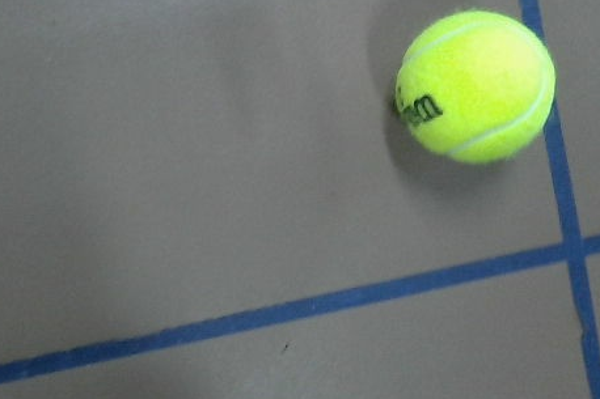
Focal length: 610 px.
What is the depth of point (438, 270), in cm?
31.6
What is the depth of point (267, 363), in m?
0.31
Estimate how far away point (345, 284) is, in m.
0.31
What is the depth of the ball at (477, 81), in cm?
26.9
